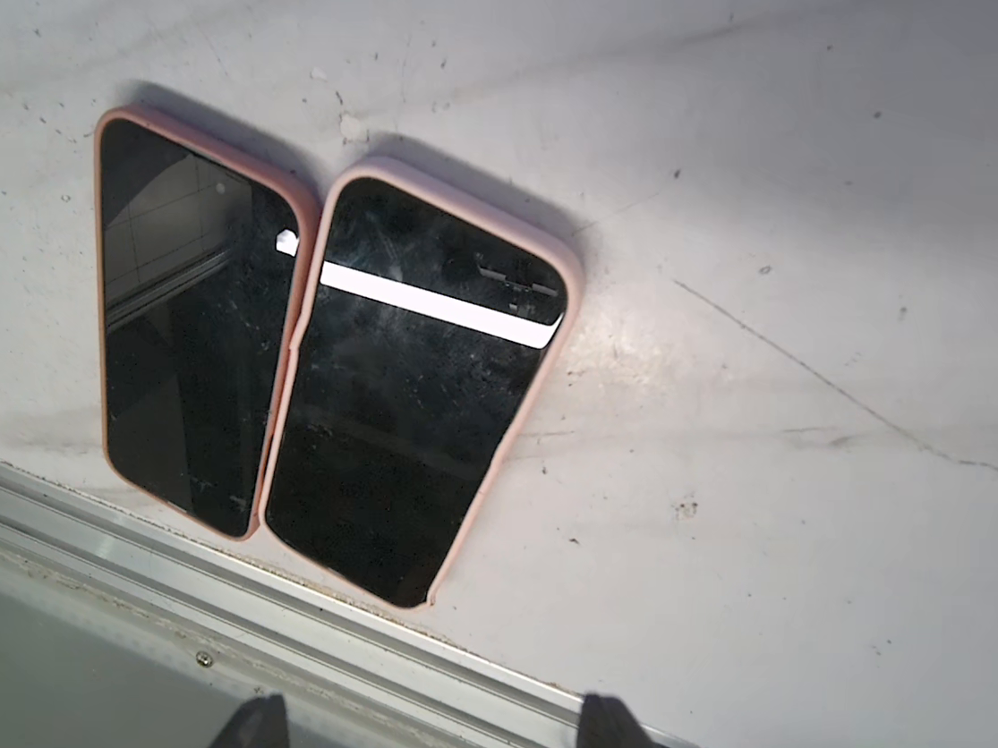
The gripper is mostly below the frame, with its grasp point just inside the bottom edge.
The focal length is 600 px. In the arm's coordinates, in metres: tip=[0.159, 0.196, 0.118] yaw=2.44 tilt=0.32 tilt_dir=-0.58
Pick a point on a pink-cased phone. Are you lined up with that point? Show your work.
Pink-cased phone: pixel (135, 114)
Spot straight below the gripper: (548, 394)
Gap right in the picture ≈ -0.125 m
Gap up in the picture ≈ 0.071 m
Picture right, in the arm's axes = (cos(yaw), sin(yaw)) = (cos(2.44), sin(2.44)) = (-0.764, 0.645)
Picture up, in the arm's axes = (-sin(yaw), cos(yaw)) = (-0.645, -0.764)
Move = gap right × picture right + gap up × picture up = -0.125 × (-0.764, 0.645) + 0.071 × (-0.645, -0.764) = (0.050, -0.135) m
Target = tip + move = (0.159, 0.196) + (0.050, -0.135) = (0.209, 0.061) m
Distance to move = √(0.050² + (-0.135)²) = 0.144 m
Lined up (within 0.02 m)? 0.144 ≥ 0.02, so no
